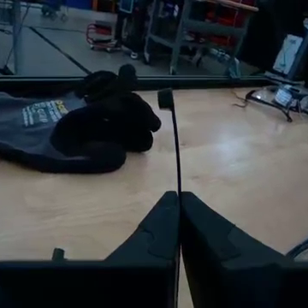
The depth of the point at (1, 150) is 0.230 m.
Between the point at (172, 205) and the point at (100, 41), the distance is 4.176 m.
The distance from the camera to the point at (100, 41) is 3.877 m.
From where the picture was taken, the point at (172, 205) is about 0.090 m away.
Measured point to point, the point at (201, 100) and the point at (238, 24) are 3.761 m apart.
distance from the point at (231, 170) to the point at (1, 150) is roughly 0.227 m
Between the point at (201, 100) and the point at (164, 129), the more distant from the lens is the point at (201, 100).
